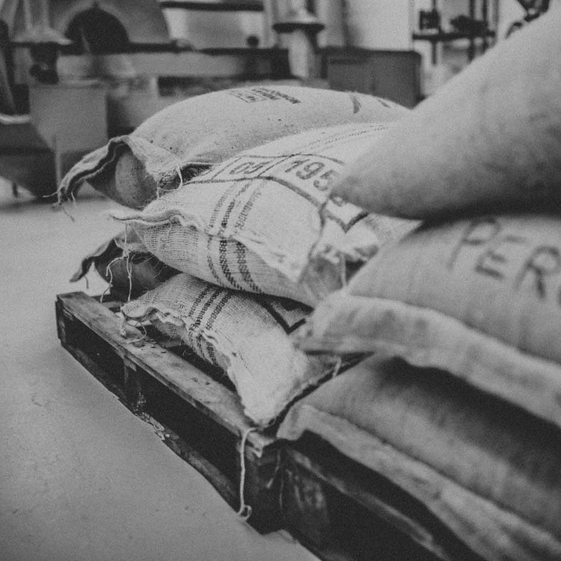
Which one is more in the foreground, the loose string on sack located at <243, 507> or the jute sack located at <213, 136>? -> the loose string on sack
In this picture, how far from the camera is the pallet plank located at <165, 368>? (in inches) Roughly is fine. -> about 84 inches
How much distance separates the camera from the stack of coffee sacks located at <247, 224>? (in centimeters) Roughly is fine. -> about 197 centimeters
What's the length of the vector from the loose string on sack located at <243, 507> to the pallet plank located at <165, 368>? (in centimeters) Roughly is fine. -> about 39 centimeters
